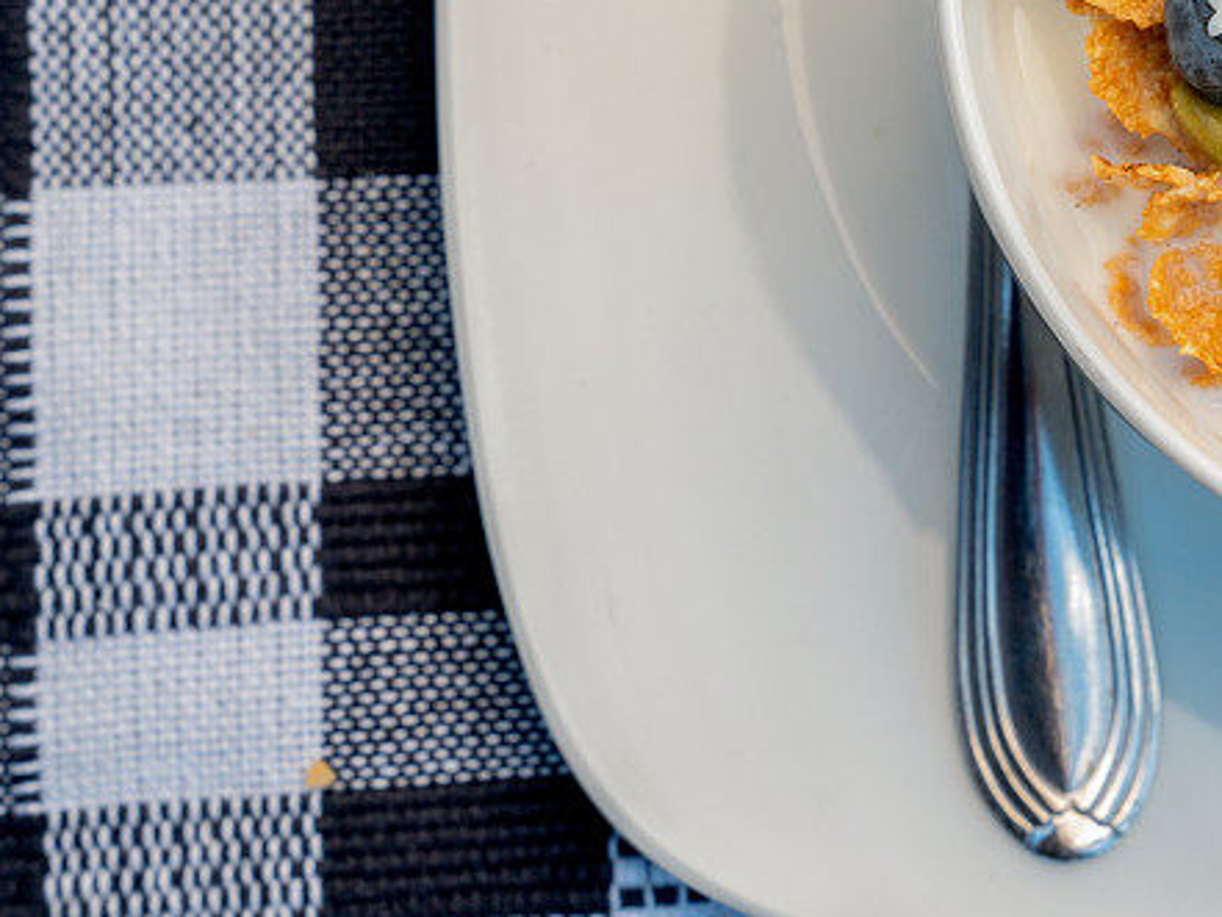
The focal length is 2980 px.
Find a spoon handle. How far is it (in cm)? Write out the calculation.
Pixel: (1046, 588)
Edges: (973, 211), (1079, 854)
Span in the image = √((1079 − 973)² + (854 − 211)²) = 652 px
True span ≈ 6.2 cm
Distance = focal length × true span / span in the image = 2980 × 6.2 / 652 = 28.3 cm
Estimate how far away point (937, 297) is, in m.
0.284
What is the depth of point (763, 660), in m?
0.288
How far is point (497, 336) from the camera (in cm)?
28.3
